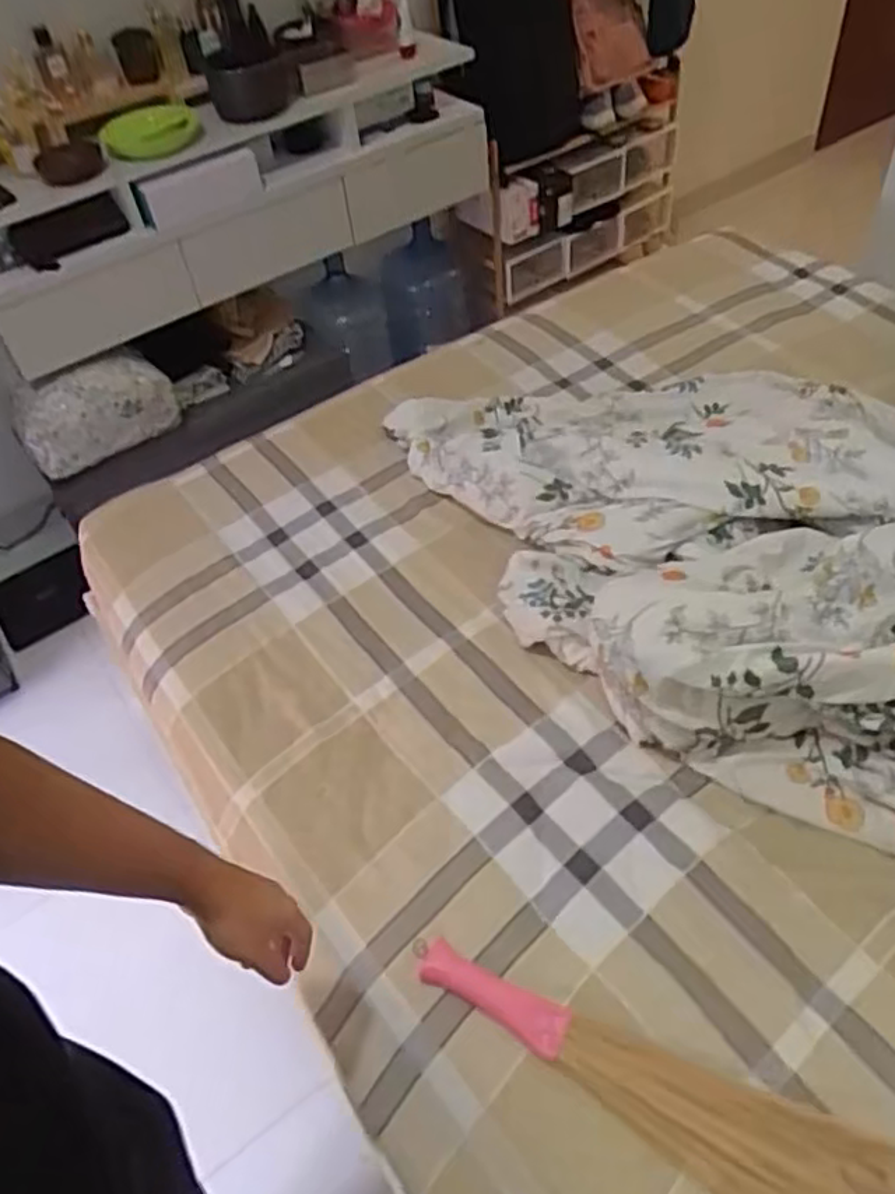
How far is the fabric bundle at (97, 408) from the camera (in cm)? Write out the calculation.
Edges: (23, 445), (167, 377)
Physical size ≈ 33.2 cm
Size in pixels = √((167 − 23)² + (445 − 377)²) = 159 px
Focal length ≈ 840 px
Distance = focal length × physical size ÷ size in pixels = 840 × 33.2 ÷ 159 = 175.4 cm
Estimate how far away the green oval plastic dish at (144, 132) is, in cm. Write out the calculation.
Edges: (100, 144), (200, 121)
Physical size ≈ 19.2 cm
Size in pixels = √((200 − 100)² + (144 − 121)²) = 103 px
Distance = focal length × physical size ÷ size in pixels = 840 × 19.2 ÷ 103 = 156.6 cm
